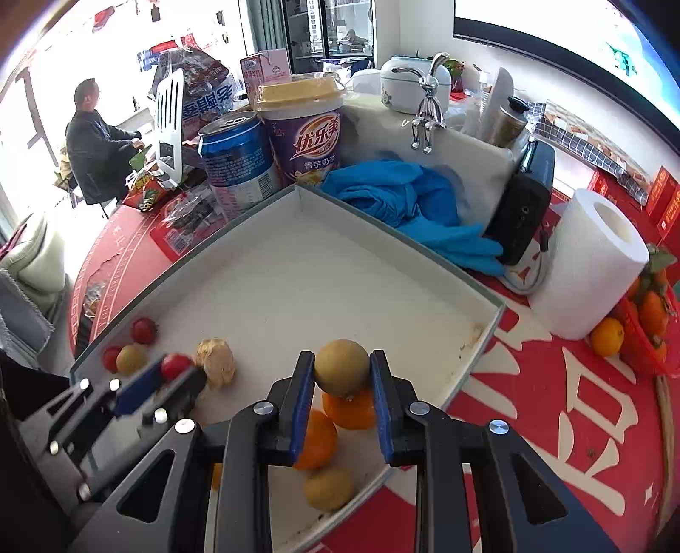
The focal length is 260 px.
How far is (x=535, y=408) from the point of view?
0.131m

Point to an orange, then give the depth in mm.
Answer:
(349, 411), 116 mm

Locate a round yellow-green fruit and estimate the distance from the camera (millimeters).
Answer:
[342, 367], 105 millimeters

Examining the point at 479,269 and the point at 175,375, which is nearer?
the point at 175,375

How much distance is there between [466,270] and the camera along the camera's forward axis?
0.665 feet

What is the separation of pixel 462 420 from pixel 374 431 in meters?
0.056

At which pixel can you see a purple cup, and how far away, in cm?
(304, 132), 18.4 cm

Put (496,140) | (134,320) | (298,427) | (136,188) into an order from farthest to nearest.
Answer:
(136,188), (134,320), (496,140), (298,427)

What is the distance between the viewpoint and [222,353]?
0.485ft

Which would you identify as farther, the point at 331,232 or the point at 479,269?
the point at 331,232

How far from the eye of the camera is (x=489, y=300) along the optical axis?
0.147m

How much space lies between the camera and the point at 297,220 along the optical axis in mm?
242

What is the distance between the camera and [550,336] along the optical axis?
160 millimetres

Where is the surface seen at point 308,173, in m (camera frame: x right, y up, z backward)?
(-0.031, 0.107, -0.221)

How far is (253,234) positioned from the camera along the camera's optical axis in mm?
223

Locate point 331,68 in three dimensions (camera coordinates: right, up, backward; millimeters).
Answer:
(-75, 1474, -1271)

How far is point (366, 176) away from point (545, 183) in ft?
0.483

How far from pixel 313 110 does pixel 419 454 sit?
22.2cm

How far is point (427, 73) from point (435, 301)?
0.170 metres

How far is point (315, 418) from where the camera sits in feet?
0.386

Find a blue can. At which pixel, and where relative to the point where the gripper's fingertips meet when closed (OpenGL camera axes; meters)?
(238, 162), offset (-0.084, 0.140, -0.051)
